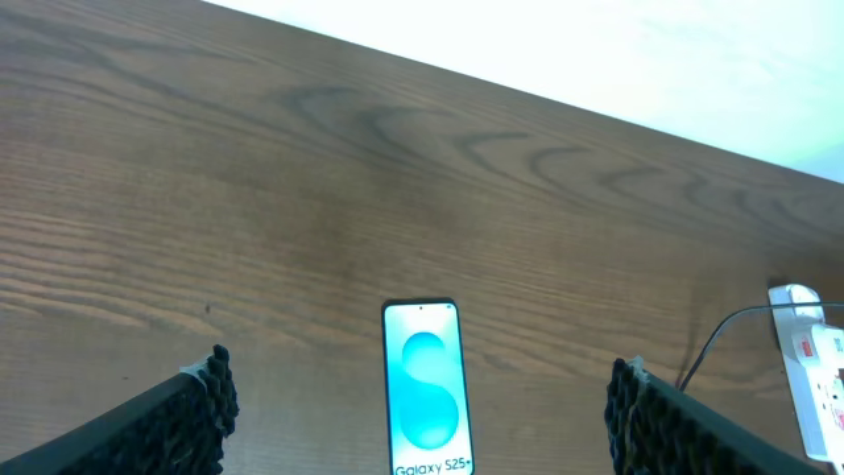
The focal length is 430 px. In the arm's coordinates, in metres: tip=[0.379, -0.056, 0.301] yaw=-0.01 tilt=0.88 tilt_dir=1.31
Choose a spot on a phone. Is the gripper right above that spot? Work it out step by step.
Phone: at (429, 430)
Where the gripper would land: (317, 405)
Offset right in the picture ≈ 0.098 m
Offset up in the picture ≈ -0.019 m
Picture right, in the arm's axes = (cos(yaw), sin(yaw)) = (cos(-0.01), sin(-0.01)) = (1.000, -0.010)
Picture up, in the arm's axes = (-sin(yaw), cos(yaw)) = (0.010, 1.000)
Move = offset right · picture right + offset up · picture up = 0.098 · (1.000, -0.010) + (-0.019) · (0.010, 1.000) = (0.098, -0.020) m
Target = tip + move = (0.379, -0.056) + (0.098, -0.020) = (0.477, -0.076) m
Length of the move = √(0.098² + (-0.020)²) = 0.100 m
Lined up (within 0.02 m)? 0.100 ≥ 0.02, so no
